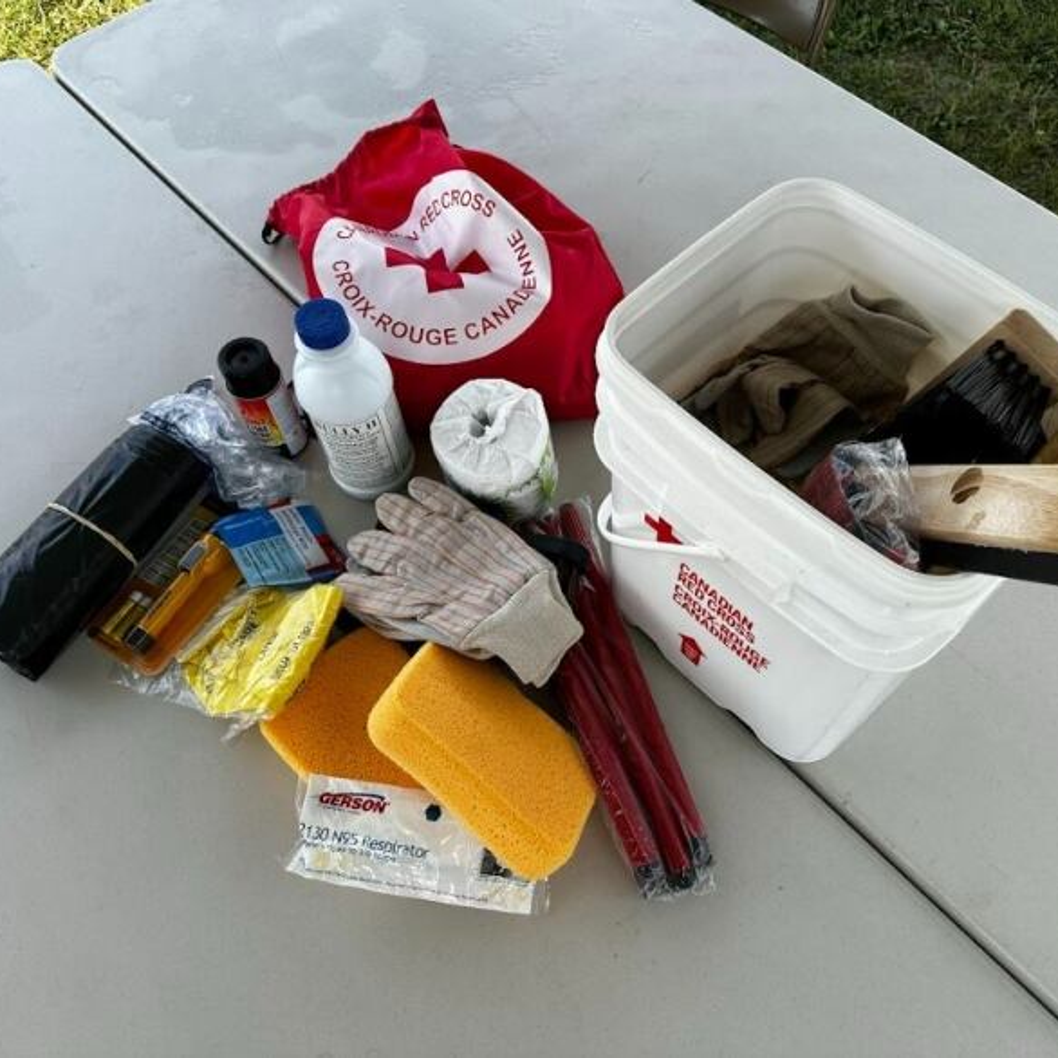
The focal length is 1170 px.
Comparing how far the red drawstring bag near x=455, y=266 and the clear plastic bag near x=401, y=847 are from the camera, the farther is the red drawstring bag.
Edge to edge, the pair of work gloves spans one hundred nine millimetres.
